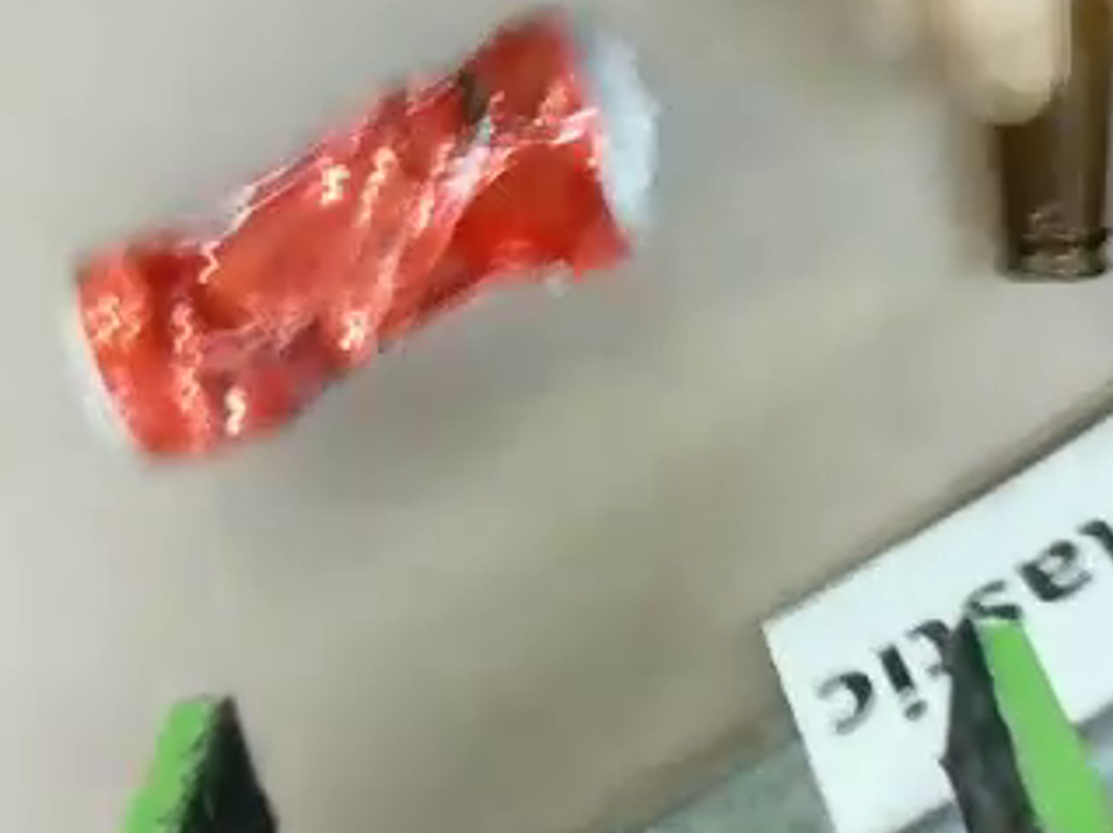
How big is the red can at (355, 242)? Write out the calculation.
Physical size ≈ 13.0 cm
Opposite edges: (88, 372), (649, 101)
Apparent size = √((649 - 88)² + (372 - 101)²) = 623 px
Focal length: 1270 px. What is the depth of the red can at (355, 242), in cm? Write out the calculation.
Depth = focal length · physical size / apparent size = 1270 · 13.0 / 623 = 26.5 cm
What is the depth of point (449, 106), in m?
0.25
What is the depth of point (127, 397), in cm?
25.5
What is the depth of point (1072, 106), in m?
0.25
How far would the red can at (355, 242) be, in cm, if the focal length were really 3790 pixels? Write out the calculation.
Depth = focal length · physical size / apparent size = 3790 · 13.0 / 623 = 79.1 cm
